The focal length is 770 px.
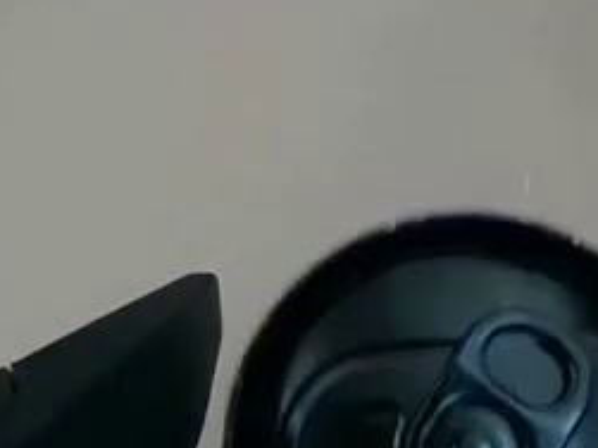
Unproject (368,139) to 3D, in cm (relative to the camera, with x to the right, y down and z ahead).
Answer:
(2.5, -3.0, 27.2)

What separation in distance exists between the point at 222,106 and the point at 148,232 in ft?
0.169

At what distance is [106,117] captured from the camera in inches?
11.19

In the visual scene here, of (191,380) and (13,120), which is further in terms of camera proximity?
(13,120)

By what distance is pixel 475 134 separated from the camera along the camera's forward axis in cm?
26.9

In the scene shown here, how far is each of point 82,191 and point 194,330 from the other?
19.0 cm

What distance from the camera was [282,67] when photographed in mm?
283

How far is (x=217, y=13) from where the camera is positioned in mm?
292

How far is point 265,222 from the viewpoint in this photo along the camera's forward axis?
0.268 m

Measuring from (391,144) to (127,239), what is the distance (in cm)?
9.6

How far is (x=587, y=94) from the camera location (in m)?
0.269

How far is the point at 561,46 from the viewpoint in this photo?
10.84 inches

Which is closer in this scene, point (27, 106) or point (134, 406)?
point (134, 406)

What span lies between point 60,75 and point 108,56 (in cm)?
1.8

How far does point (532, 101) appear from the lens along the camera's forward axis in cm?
27.0

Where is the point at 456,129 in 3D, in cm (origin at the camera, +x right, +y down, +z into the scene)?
(5.6, -3.4, 27.0)

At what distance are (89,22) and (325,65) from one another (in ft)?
0.296

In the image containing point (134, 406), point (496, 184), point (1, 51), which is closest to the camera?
point (134, 406)

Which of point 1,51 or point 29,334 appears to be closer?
point 29,334

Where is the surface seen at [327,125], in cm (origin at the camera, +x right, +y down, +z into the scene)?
(1.1, -3.5, 27.5)

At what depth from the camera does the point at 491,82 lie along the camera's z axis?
27.4cm

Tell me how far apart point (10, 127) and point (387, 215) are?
137 millimetres

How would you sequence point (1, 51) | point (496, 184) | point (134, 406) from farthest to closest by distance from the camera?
point (1, 51)
point (496, 184)
point (134, 406)
